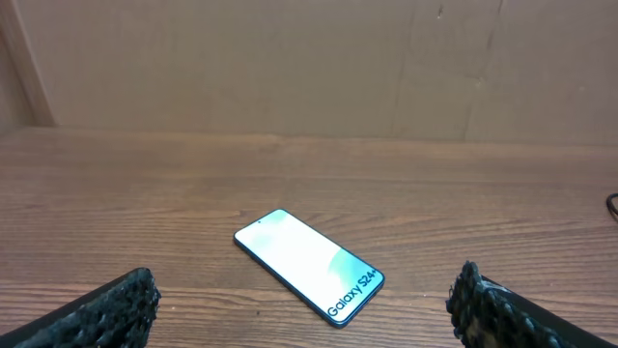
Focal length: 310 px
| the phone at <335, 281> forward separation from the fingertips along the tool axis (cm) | 15 |
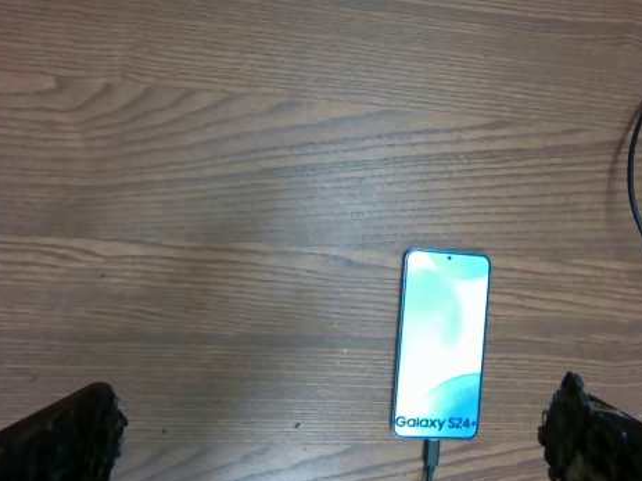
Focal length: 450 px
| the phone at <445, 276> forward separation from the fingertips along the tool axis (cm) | 26 |
